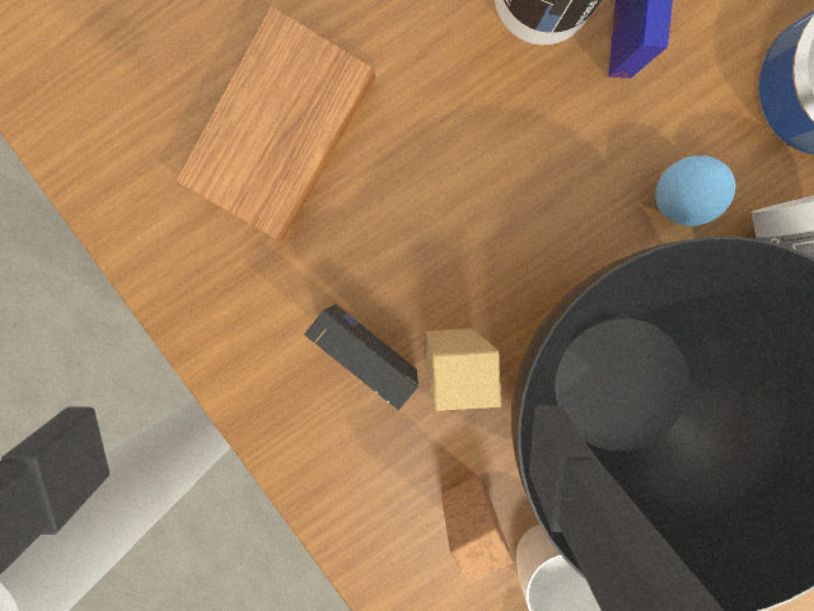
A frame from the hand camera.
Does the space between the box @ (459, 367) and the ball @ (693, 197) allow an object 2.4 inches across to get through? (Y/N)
Y.
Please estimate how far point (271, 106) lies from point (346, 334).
5.5 inches.
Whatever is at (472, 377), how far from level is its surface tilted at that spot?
0°.
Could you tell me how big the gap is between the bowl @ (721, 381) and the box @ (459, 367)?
0.3 inches.
